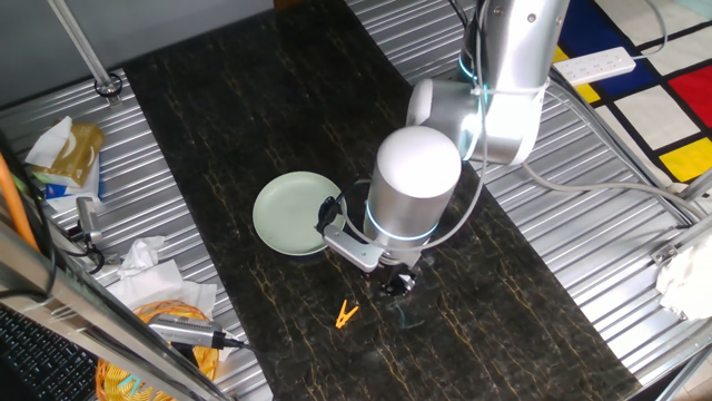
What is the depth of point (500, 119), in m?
0.64
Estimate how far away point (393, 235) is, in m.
0.65
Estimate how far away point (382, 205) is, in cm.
61.0
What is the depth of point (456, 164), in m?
0.54
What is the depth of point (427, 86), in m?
0.65
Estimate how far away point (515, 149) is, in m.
0.65
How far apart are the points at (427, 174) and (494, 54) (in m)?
0.19
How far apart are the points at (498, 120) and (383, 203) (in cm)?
18.0
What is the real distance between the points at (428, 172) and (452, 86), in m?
0.18
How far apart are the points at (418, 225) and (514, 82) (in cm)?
20.6
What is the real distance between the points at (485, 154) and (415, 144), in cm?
16.3
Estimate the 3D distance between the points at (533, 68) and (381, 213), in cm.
24.9
